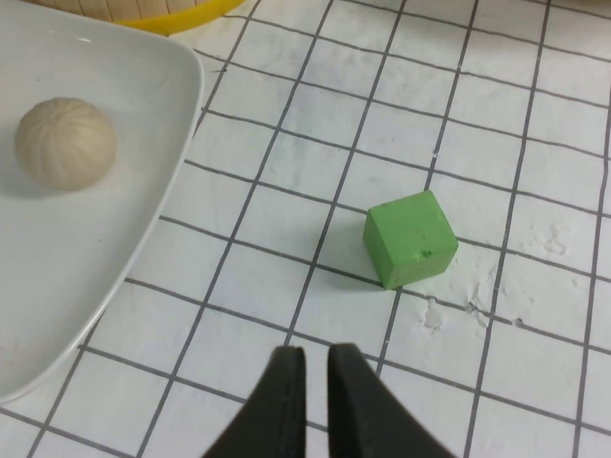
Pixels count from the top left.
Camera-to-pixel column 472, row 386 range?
around 289 millimetres
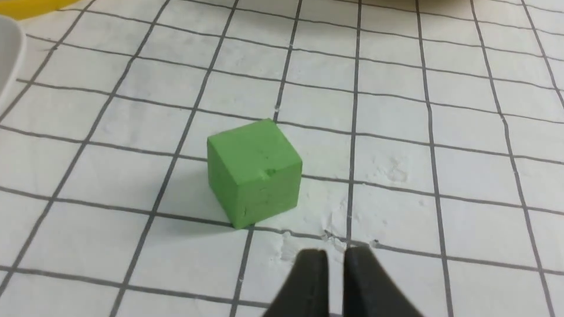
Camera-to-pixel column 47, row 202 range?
around 271 millimetres
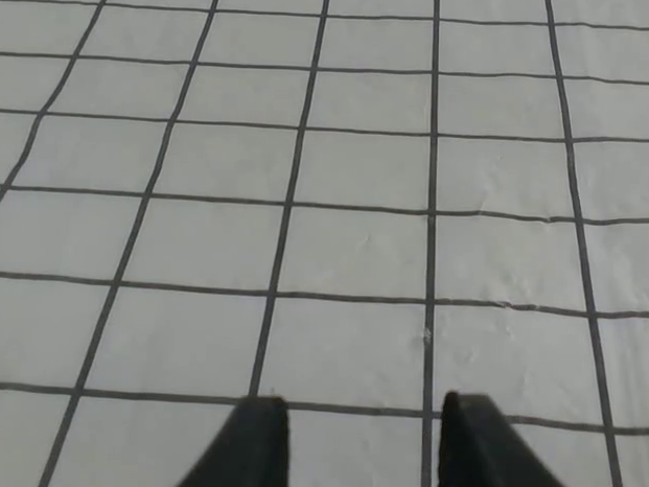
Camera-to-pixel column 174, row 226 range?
around 308 millimetres
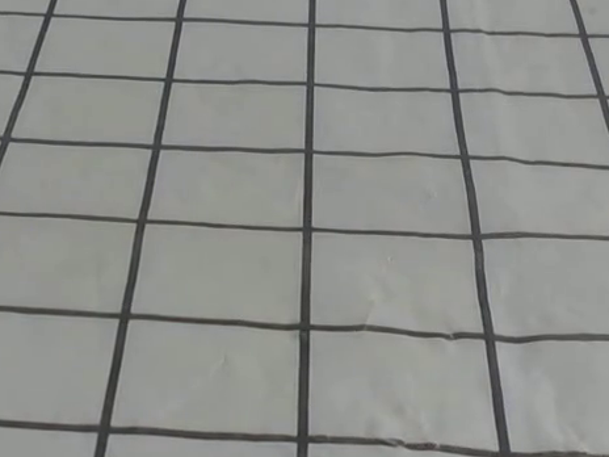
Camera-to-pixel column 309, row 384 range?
around 296 millimetres
